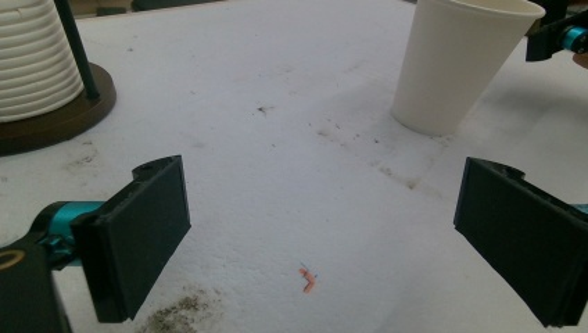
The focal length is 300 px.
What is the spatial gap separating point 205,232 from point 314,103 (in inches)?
5.67

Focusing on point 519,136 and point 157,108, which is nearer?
point 157,108

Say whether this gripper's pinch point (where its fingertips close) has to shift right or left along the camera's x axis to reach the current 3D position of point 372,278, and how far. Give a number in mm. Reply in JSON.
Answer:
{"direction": "right", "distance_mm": 26}

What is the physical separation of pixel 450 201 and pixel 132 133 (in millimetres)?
200

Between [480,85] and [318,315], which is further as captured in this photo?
[480,85]

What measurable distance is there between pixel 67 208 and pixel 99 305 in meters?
0.02

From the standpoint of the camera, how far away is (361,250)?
14.6 centimetres

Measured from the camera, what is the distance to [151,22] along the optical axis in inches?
13.32

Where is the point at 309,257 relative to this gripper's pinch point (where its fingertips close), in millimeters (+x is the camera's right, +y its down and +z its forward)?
(-2, 35, 26)

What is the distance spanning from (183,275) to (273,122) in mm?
125

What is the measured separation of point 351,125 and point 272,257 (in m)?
0.13

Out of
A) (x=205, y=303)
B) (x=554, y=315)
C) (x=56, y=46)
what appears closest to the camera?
(x=554, y=315)

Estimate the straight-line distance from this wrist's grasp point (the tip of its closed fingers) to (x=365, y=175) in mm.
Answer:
82

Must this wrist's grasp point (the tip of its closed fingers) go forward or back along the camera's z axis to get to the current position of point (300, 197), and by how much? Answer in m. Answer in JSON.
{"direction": "forward", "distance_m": 0.054}

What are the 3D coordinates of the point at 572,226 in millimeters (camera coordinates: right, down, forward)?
(56, 12, 60)

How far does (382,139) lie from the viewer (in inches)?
8.63

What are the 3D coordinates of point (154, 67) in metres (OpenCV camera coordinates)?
(-0.121, -0.086, 0.260)

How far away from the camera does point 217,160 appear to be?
0.18 meters

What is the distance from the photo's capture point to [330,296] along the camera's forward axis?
5.01 inches

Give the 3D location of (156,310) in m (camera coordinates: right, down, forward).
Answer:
(-0.053, 0.055, 0.115)

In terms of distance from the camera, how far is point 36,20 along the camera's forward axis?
0.16m

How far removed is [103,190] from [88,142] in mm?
46

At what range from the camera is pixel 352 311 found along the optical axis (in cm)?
12.3

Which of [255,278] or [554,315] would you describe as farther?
[255,278]

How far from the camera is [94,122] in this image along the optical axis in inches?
7.53

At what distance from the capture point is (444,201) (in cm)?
17.9

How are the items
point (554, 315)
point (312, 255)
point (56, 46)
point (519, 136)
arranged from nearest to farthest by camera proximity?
point (554, 315)
point (312, 255)
point (56, 46)
point (519, 136)
